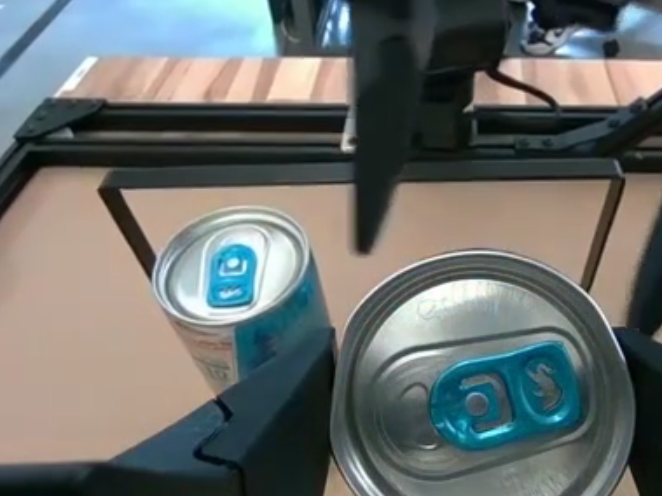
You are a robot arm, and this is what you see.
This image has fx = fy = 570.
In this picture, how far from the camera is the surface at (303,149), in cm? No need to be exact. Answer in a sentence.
In this image, the depth of the surface at (303,149) is roughly 49 cm.
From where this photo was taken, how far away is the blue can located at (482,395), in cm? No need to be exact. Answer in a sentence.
Measured from the camera, the blue can located at (482,395) is 9 cm away.
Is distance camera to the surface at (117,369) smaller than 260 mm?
No
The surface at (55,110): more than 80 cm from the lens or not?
No
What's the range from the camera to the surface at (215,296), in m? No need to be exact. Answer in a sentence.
The distance from the camera to the surface at (215,296) is 0.18 m.
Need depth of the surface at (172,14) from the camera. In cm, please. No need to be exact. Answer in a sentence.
The camera is separated from the surface at (172,14) by 263 cm.
